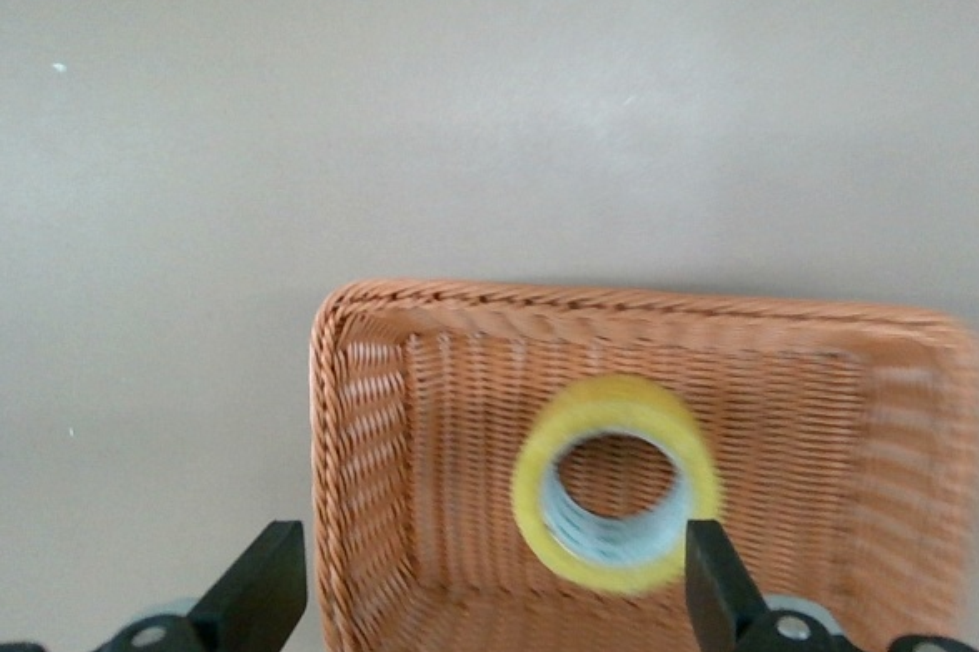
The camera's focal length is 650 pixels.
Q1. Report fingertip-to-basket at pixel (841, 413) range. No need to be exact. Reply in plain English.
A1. The basket lies roughly 29 centimetres from the fingertips.

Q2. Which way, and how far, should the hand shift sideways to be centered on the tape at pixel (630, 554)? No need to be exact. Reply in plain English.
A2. Taken left-right from the claw, the tape is located 6 centimetres right.

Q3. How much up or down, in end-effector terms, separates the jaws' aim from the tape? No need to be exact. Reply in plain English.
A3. In the wrist camera image, the vertical offset of the tape from the gripper's pointing line is 11 centimetres down.

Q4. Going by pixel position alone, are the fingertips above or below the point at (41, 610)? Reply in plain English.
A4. In the photo, the fingertips are above the point at (41, 610).

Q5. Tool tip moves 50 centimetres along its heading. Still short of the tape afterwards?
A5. no

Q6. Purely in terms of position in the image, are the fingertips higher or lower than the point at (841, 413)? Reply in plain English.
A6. The fingertips are lower in the image.

